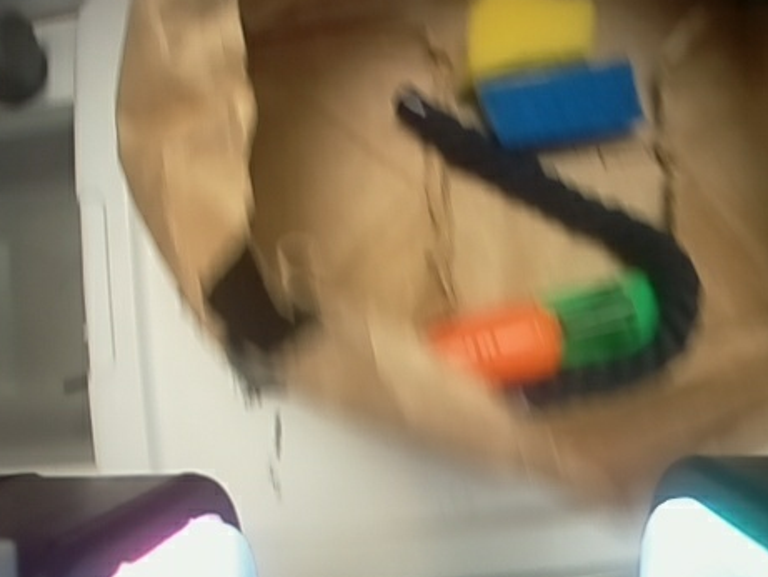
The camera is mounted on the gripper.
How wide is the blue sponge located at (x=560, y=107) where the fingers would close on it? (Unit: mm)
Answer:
32 mm
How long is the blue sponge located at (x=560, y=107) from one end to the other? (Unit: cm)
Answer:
Somewhere around 6.6 cm.
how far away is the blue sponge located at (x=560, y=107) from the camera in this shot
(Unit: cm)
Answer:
I'd estimate 22.8 cm.
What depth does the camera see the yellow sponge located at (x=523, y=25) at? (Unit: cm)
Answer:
I'd say 22.6 cm.
